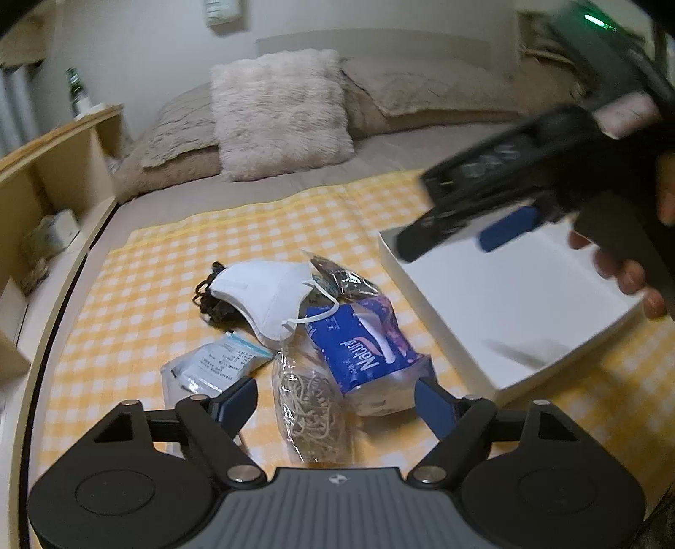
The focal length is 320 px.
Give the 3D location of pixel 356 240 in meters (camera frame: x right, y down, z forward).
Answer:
(0.032, -0.109, 0.494)

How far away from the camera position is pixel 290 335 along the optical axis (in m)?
0.320

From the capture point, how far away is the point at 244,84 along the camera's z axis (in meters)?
0.637

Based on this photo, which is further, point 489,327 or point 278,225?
point 278,225

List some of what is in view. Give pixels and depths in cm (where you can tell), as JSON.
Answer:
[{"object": "fluffy pillow", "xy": [278, 110], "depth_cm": 66.4}, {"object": "black hair tie", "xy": [210, 296]}, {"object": "white tray", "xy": [506, 304], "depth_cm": 35.6}, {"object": "blue tissue pack", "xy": [359, 338], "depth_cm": 25.7}, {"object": "white face mask", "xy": [261, 292], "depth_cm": 34.3}, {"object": "shiny foil bag", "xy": [342, 279], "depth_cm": 38.4}]

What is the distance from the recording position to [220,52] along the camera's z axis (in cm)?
82.3

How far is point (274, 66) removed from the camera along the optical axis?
63.3 cm

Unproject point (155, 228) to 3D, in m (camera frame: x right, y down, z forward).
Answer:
(-0.392, -0.175, 0.588)

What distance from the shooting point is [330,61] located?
665mm

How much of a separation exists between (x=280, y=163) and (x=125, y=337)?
22.01 inches

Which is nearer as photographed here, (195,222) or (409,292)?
(409,292)

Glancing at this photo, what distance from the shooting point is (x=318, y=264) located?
0.410 m

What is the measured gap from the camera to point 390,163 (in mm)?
713

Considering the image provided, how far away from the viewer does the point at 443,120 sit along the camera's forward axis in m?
0.920

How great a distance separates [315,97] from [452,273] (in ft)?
1.942

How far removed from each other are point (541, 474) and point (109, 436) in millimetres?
114

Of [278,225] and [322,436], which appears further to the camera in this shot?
[278,225]

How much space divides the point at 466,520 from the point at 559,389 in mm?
304
